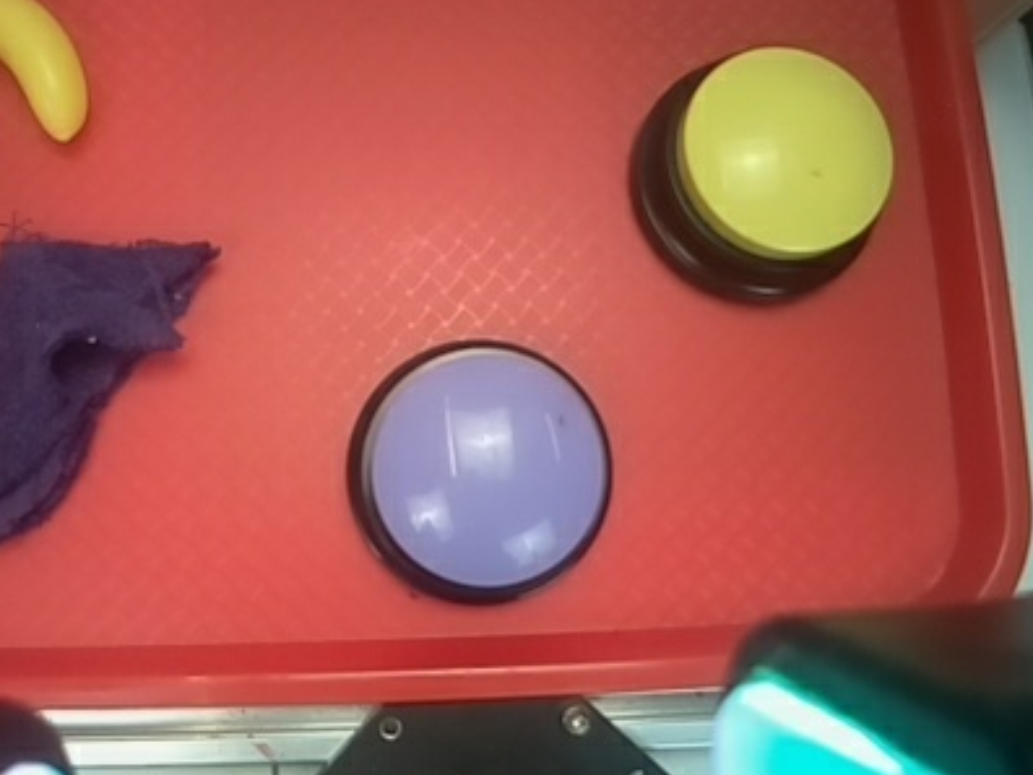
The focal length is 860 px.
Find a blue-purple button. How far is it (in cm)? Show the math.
Location: (482, 469)
Edge pixels: (347, 473), (610, 473)
Size in the image = 610 - 347 = 263 px
Actual size ≈ 8.3 cm
Distance from the camera = focal length × actual size / size in the image = 860 × 8.3 / 263 = 27.1 cm
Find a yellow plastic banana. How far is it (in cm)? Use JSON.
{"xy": [1, 40], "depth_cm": 28.9}
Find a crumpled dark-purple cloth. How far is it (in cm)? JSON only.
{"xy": [50, 370], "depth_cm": 28.7}
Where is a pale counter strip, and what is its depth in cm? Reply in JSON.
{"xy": [173, 724], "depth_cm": 28.8}
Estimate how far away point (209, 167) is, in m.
0.302
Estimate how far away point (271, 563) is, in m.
0.290
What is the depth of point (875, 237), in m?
0.305
